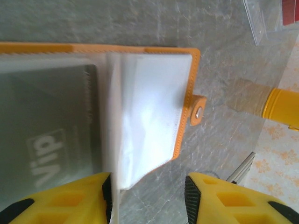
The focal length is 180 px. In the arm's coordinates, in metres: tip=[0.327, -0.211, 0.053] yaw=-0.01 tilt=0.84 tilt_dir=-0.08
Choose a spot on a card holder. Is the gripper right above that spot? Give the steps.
Card holder: pixel (184, 107)
Going straight down, the gripper lands at: (112, 153)
Error right in the picture: about 0.071 m
Error up in the picture: about 0.005 m
Picture right, in the arm's axes = (cos(yaw), sin(yaw)) = (cos(-0.01), sin(-0.01)) = (1.000, -0.010)
Picture up, in the arm's axes = (-sin(yaw), cos(yaw)) = (0.010, 1.000)
Move = error right * picture right + error up * picture up = 0.071 * (1.000, -0.010) + 0.005 * (0.010, 1.000) = (0.071, 0.004) m
Target = tip + move = (0.327, -0.211) + (0.071, 0.004) = (0.398, -0.207) m
Distance to move = sqrt(0.071^2 + 0.004^2) = 0.071 m
Lined up (within 0.02 m)? 0.071 >= 0.02, so no
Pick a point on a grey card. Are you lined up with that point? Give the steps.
Grey card: pixel (46, 140)
Going straight down, the gripper lands at: (112, 153)
Error right in the picture: about -0.031 m
Error up in the picture: about 0.027 m
Picture right, in the arm's axes = (cos(yaw), sin(yaw)) = (cos(-0.01), sin(-0.01)) = (1.000, -0.010)
Picture up, in the arm's axes = (-sin(yaw), cos(yaw)) = (0.010, 1.000)
Move = error right * picture right + error up * picture up = -0.031 * (1.000, -0.010) + 0.027 * (0.010, 1.000) = (-0.031, 0.027) m
Target = tip + move = (0.327, -0.211) + (-0.031, 0.027) = (0.296, -0.184) m
Distance to move = sqrt((-0.031)^2 + 0.027^2) = 0.041 m
Lined up (within 0.02 m)? 0.041 >= 0.02, so no
